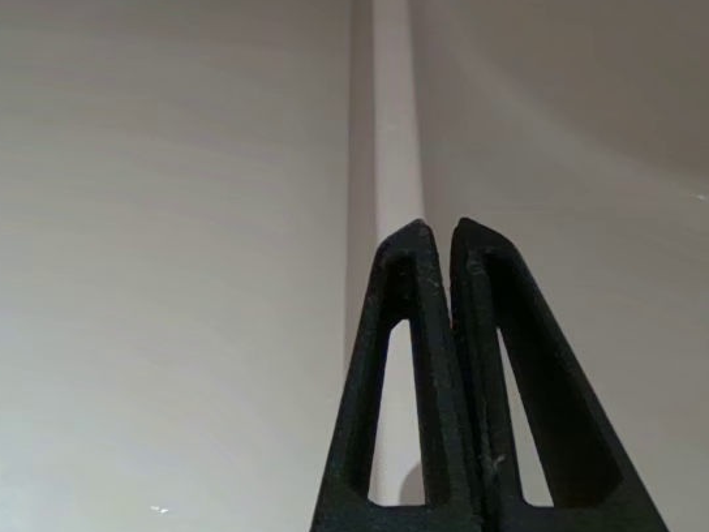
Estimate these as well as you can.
Q: Pick the farther one: the point at <508, 179> or the point at <265, 415>.
A: the point at <508, 179>
Q: Is the point at <89, 365> farther from the camera than the point at <464, 46>? Return a boolean.
A: false
Q: Between the point at <37, 138> and the point at <342, 69>, which is nearer the lens?
A: the point at <37, 138>
Q: Let me know the depth of the point at <584, 296>. No need to be exact. Spell it out.
A: four hundred ten millimetres
Q: Give an estimate of the distance between the point at <464, 46> and the point at <342, 69>. No need to be exact. Spell it out.
A: sixty-five millimetres
